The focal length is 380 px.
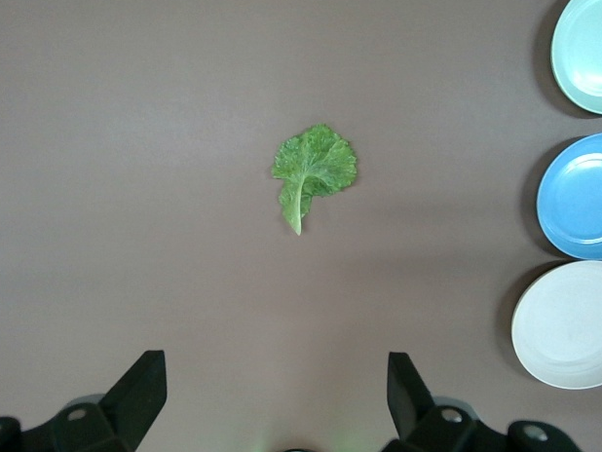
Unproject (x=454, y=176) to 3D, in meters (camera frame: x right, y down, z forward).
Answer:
(0.245, -0.079, 0.603)

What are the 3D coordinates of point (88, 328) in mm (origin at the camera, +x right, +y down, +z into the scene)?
(-383, 185, 670)

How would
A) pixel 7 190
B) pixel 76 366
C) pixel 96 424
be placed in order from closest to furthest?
pixel 96 424, pixel 7 190, pixel 76 366

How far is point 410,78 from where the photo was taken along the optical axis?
57.9cm

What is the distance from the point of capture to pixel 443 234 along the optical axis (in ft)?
2.04

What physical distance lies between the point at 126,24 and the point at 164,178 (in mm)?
239

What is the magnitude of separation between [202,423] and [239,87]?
1.976 feet

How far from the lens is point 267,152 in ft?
1.99

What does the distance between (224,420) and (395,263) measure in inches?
16.87

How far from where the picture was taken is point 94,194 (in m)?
0.63

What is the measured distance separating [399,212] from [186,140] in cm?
36.4

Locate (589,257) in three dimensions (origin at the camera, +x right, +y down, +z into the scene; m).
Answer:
(0.459, 0.050, 0.595)

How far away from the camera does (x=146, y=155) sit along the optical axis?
0.61 meters

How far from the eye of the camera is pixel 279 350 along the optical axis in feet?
2.19

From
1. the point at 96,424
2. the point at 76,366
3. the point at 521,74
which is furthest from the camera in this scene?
the point at 76,366

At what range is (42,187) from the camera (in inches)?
24.71

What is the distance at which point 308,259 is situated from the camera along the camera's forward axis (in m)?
0.64

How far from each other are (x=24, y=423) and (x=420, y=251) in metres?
0.80

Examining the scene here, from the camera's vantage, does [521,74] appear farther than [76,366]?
No

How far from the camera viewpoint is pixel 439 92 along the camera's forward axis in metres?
0.58

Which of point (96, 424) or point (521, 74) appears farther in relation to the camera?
point (521, 74)

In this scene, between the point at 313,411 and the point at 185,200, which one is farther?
the point at 313,411

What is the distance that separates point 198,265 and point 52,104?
34.8 centimetres
